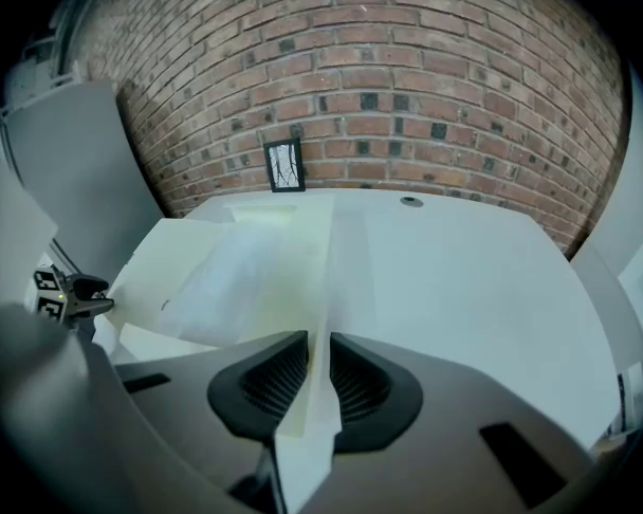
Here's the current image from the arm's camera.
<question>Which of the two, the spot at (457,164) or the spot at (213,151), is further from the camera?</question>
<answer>the spot at (213,151)</answer>
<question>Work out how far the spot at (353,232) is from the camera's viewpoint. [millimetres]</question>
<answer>about 294 millimeters</answer>
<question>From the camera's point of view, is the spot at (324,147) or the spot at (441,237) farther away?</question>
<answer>the spot at (324,147)</answer>
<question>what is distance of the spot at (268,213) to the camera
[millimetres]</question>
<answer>about 283 millimeters</answer>
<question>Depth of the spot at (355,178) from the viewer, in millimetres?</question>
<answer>about 430 millimeters</answer>
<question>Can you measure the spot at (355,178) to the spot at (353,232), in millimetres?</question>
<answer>about 231 millimeters</answer>
